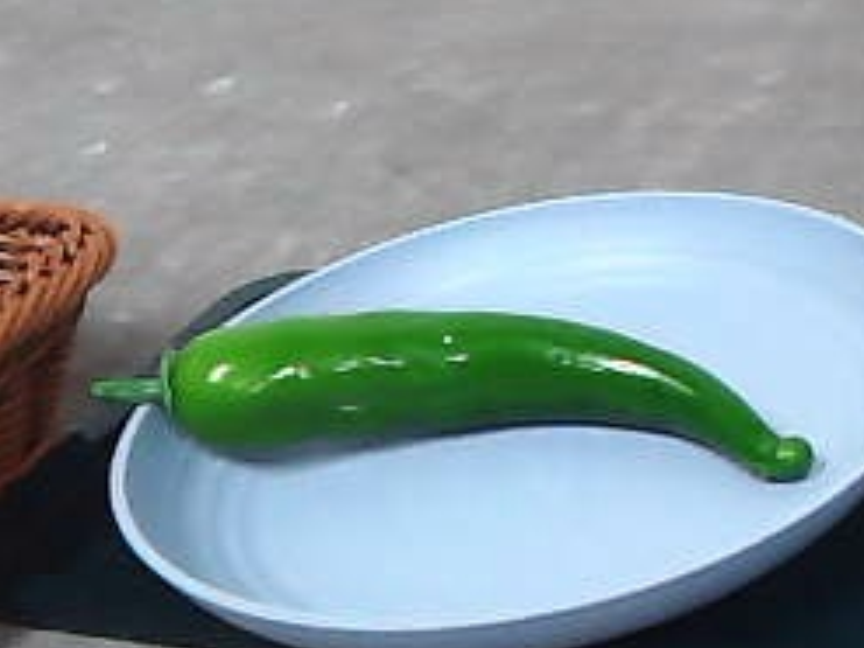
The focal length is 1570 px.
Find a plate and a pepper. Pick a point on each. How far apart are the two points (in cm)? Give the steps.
Plate: pixel (519, 541), depth ≈ 36.2 cm
Pepper: pixel (355, 376), depth ≈ 38.7 cm
Gap in the image plane ≈ 5.8 cm
Depth gap = 38.7 - 36.2 = 2.5 cm
Distance = √(gap in the image plane² + depth gap²) = √(5.8² + 2.5²) = 6.3 cm
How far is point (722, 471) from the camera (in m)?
0.37
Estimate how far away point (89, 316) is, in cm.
51.8
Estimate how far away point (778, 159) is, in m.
0.53
